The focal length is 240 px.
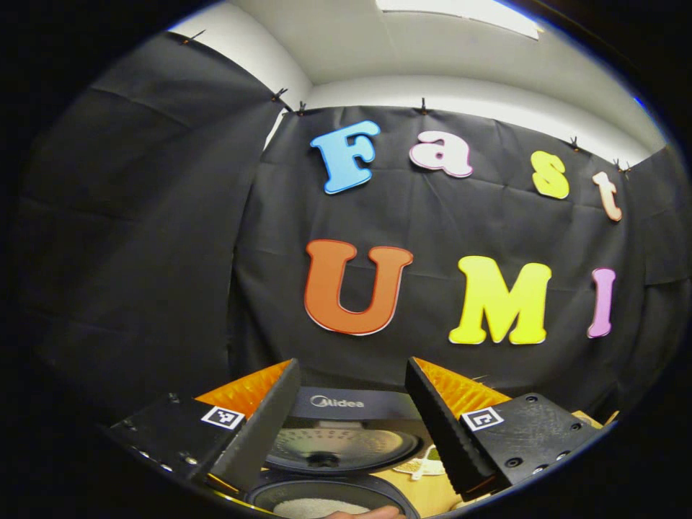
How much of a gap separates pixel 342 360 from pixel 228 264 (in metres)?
0.499

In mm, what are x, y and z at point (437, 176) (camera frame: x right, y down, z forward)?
(305, -324, 691)

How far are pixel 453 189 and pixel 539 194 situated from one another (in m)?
0.360

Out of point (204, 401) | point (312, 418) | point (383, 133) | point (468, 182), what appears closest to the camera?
point (204, 401)

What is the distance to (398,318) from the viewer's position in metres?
0.625

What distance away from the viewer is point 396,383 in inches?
22.93

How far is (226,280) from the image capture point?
0.689 metres

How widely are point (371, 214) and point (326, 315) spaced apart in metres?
0.379

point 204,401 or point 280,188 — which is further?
point 280,188

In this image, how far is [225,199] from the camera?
26.15 inches

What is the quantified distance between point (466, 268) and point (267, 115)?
99.6 centimetres

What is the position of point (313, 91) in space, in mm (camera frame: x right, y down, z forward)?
(-203, -1034, 919)

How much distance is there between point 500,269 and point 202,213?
3.103 feet

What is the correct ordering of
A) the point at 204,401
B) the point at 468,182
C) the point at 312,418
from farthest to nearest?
the point at 468,182
the point at 312,418
the point at 204,401

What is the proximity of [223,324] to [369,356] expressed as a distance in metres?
0.491

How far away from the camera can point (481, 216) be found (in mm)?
637

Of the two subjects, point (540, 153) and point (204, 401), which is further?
point (540, 153)

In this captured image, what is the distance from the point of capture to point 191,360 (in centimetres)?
54.8

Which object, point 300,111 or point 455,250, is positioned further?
point 300,111

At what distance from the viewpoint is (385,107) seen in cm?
78.1

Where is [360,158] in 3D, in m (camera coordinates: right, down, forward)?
(0.045, -0.411, 0.755)

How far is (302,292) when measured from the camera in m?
0.689

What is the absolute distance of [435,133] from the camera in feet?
2.349
